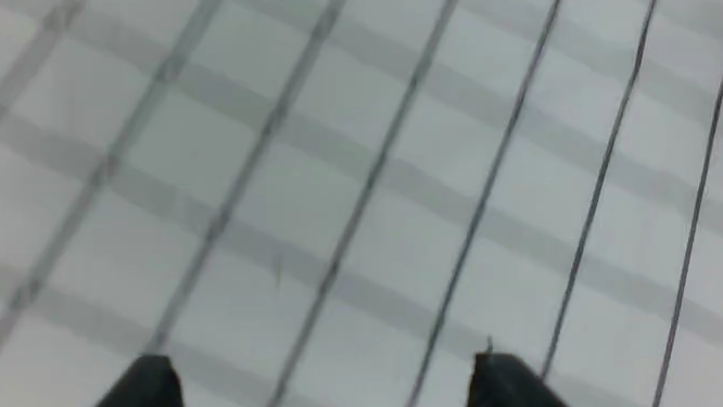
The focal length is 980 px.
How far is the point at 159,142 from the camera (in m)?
0.333

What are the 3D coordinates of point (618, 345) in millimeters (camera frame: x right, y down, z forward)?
(91, 51, 358)

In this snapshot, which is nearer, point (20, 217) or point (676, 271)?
point (20, 217)

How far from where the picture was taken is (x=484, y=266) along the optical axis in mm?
354

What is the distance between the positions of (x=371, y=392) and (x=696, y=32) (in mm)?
243

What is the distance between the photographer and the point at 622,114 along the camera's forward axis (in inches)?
16.24

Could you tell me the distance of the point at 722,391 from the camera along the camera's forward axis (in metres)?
0.364

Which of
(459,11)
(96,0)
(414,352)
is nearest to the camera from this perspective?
(414,352)

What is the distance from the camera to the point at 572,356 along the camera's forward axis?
1.145 feet

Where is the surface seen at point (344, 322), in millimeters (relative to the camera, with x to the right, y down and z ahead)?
(-6, 39, 325)

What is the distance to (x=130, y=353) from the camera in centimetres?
29.5

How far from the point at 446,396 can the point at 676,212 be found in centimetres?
13.5

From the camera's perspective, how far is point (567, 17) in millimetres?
430

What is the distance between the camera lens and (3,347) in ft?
0.928

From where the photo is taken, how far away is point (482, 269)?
1.156 ft

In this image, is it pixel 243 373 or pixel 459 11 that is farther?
pixel 459 11

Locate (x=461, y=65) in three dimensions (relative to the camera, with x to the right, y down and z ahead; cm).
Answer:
(4.1, -5.6, 39.8)

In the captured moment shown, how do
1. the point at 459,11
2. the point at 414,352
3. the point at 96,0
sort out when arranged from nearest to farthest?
the point at 414,352, the point at 96,0, the point at 459,11

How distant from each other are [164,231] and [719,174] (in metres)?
0.233

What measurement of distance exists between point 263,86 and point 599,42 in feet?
0.515

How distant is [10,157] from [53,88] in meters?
0.032

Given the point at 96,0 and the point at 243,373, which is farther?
the point at 96,0

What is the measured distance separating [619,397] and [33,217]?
0.207 m
